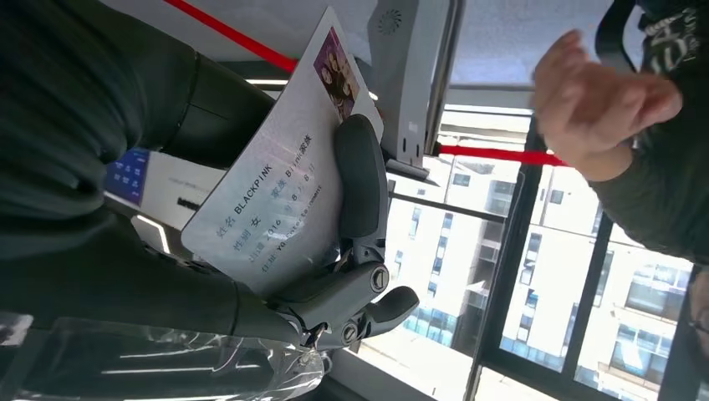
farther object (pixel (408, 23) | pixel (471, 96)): Pixel (471, 96).
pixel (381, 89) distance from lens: 125 cm.
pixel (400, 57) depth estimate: 123 cm.
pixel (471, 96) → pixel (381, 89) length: 254 cm.
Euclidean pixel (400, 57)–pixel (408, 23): 12 cm.
